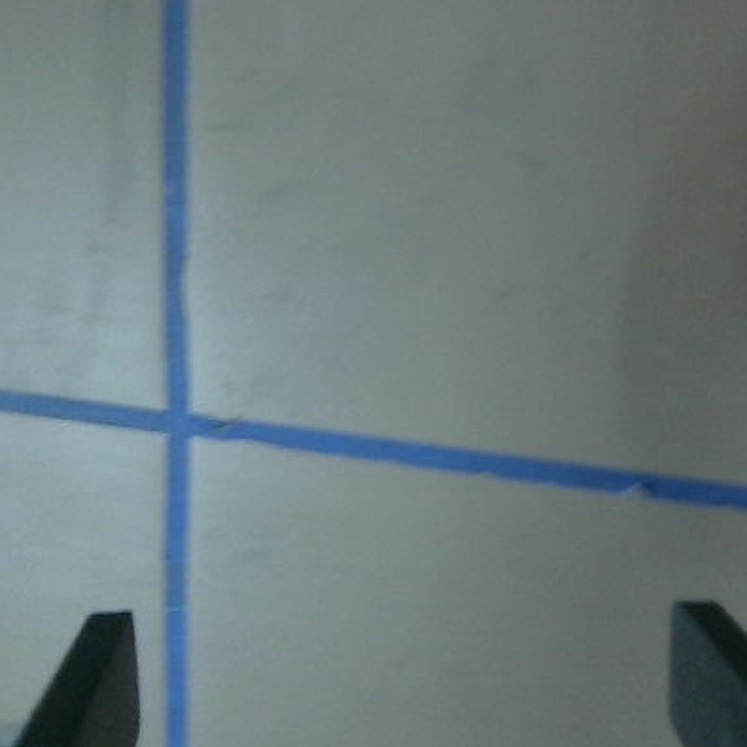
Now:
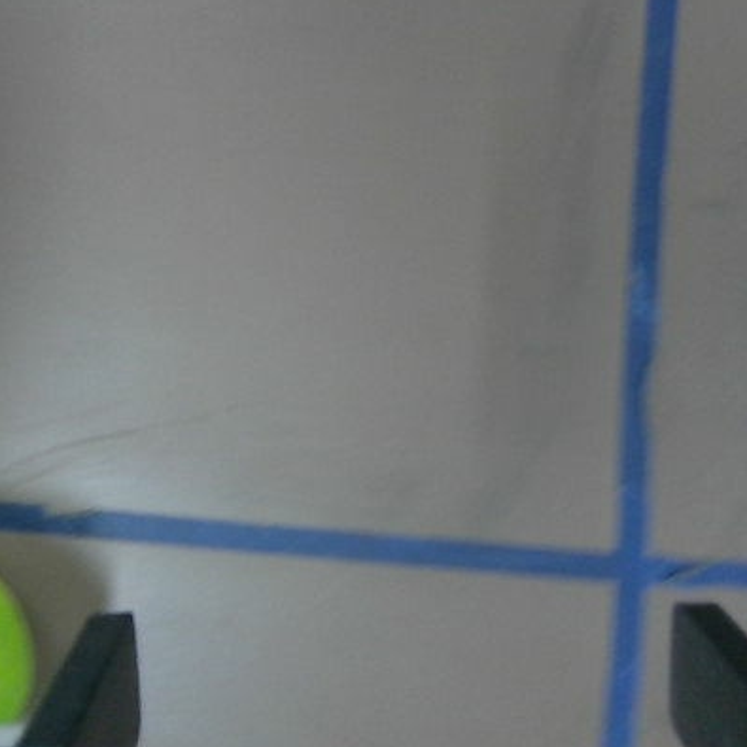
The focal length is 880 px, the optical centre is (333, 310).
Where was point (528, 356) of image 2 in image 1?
[91, 253]
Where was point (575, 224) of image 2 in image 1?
[119, 144]
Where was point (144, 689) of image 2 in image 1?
out of view
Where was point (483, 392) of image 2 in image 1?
[60, 281]
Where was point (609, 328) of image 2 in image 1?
[150, 231]
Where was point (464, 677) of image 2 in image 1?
[65, 498]
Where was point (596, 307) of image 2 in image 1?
[139, 214]
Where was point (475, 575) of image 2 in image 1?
[66, 423]
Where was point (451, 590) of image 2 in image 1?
[50, 433]
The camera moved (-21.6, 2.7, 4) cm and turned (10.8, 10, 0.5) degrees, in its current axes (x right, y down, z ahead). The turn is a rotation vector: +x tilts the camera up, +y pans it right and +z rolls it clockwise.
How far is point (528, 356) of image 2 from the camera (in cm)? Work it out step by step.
In image 1: (91, 253)
Lens distortion: small
Corrected for the turn = (91, 253) rotated by (-10.8, -10, -0.5) degrees = (-87, 425)
Disparity in x = -87 - 528 = -615 px
Pixels from centre = -87 - 333 = -420 px
Depth = (focal length * move right - pixels from centre * move ahead) / disparity = (880 * (-21.6) - (-420) * 4) / (-615) = (-19008 - (-1680)) / (-615) = -17328 / (-615) = 28.2 cm
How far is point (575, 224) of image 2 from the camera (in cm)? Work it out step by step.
In image 1: (119, 144)
Lens distortion: small
Corrected for the turn = (119, 144) rotated by (-10.8, -10, -0.5) degrees = (-48, 310)
Disparity in x = -48 - 575 = -623 px
Pixels from centre = -48 - 333 = -381 px
Depth = (focal length * move right - pixels from centre * move ahead) / disparity = (880 * (-21.6) - (-381) * 4) / (-623) = (-19008 - (-1524)) / (-623) = -17484 / (-623) = 28.1 cm
